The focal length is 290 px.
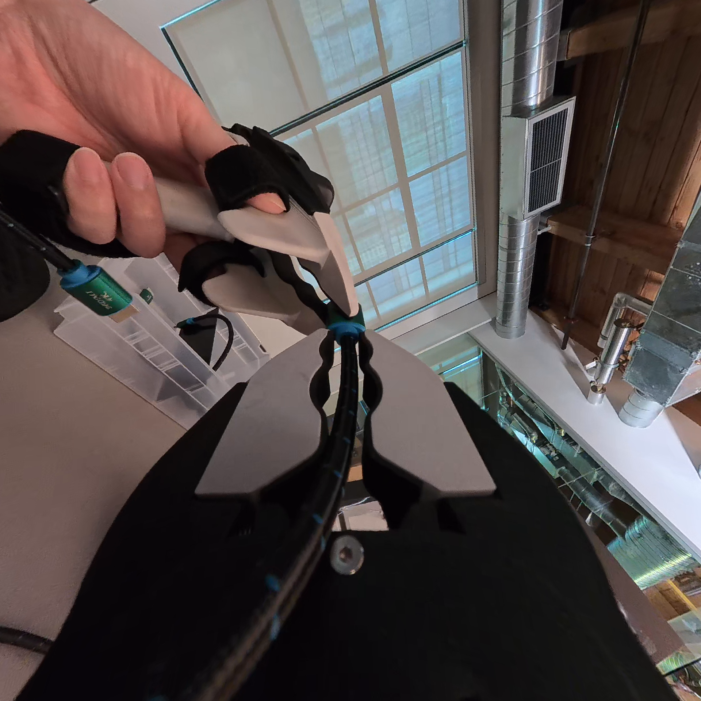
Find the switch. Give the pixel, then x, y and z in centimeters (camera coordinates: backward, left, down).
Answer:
(201, 339), at (-46.6, 23.6, -1.7)

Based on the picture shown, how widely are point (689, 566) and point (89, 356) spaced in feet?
14.576

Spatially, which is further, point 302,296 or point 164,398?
point 164,398

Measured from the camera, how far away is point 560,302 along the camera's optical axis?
3473mm

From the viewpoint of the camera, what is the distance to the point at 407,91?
2.403 m

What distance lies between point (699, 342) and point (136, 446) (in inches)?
100.06

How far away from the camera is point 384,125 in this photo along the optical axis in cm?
250.1

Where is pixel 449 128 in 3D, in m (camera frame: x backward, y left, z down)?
(-2.649, -0.896, -2.001)

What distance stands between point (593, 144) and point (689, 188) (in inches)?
31.25

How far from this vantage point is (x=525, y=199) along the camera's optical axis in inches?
87.51

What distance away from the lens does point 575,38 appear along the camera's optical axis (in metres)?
1.916

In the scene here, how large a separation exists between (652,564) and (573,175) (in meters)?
3.910

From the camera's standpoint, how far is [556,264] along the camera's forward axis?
10.727ft

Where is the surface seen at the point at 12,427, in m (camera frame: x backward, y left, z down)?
(-0.232, 0.266, 0.061)

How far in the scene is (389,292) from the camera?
3.532 metres

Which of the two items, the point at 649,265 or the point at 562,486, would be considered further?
the point at 562,486

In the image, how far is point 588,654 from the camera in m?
0.040

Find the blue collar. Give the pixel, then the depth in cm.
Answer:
[343, 327], 14.1 cm

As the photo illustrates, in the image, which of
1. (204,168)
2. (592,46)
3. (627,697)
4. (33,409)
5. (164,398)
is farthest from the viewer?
(592,46)
